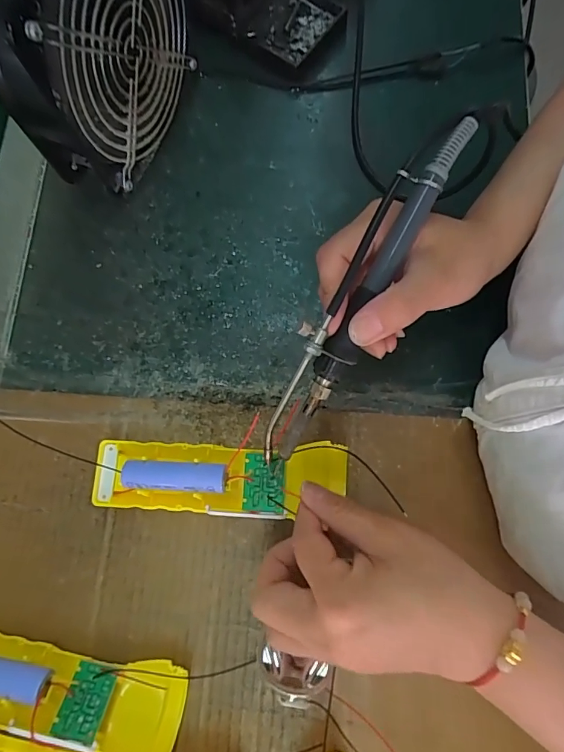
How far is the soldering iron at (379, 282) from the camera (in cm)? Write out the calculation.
Edge pixels: (464, 117), (287, 459)
Real size parallel to the image plane ≈ 20.1 cm
Size in the image = √((464 − 287)² + (459 − 117)²) = 385 px
Focal length ≈ 440 px
Distance from the camera = focal length × real size / size in the image = 440 × 20.1 / 385 = 23.0 cm
